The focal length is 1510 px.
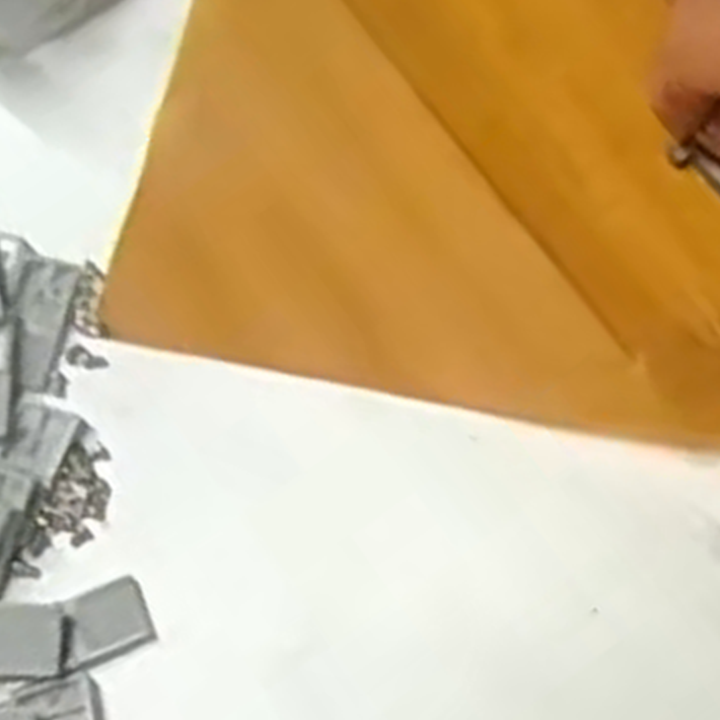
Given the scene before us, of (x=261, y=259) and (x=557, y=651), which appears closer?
(x=557, y=651)

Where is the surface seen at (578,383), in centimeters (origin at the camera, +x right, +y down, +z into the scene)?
(4.2, 0.5, 29.0)

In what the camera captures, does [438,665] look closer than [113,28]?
Yes

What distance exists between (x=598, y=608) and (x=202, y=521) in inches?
3.08

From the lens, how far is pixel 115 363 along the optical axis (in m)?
0.310

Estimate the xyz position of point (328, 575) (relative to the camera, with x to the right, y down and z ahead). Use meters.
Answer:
(-0.006, 0.041, 0.287)

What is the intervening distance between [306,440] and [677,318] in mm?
79

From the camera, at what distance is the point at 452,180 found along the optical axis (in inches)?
12.37

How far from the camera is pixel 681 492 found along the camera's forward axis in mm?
288

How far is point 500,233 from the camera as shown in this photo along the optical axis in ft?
1.004

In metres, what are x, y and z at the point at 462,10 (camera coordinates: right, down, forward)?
(0.024, -0.080, 0.343)

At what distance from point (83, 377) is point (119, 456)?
19mm

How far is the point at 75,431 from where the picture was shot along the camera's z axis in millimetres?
303

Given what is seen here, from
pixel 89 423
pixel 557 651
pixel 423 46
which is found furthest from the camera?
pixel 423 46

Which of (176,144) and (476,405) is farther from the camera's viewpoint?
(176,144)

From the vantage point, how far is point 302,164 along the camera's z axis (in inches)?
12.57

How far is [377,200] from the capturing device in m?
0.314

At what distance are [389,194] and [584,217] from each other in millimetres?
42

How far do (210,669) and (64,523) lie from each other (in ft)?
0.136

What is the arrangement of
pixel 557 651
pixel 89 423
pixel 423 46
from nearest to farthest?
pixel 557 651 → pixel 89 423 → pixel 423 46

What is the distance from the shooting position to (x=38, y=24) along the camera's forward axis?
0.327 m

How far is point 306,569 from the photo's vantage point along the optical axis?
0.288 m

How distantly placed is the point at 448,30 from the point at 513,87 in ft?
0.072
